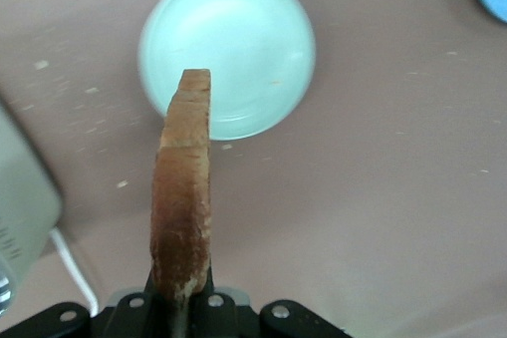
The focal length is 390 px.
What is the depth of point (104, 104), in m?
0.486
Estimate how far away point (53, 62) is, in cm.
46.5
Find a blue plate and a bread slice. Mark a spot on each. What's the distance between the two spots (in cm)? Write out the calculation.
Blue plate: pixel (236, 25), depth ~ 45.7 cm
Bread slice: pixel (180, 210), depth ~ 11.3 cm
Gap in the image plane ~ 14.9 cm
Depth gap = 45.7 - 11.3 = 34.4 cm
Straight-line distance = sqrt(gap in the image plane**2 + depth gap**2) = sqrt(14.9**2 + 34.4**2) = 37.5 cm
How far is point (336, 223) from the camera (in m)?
0.565
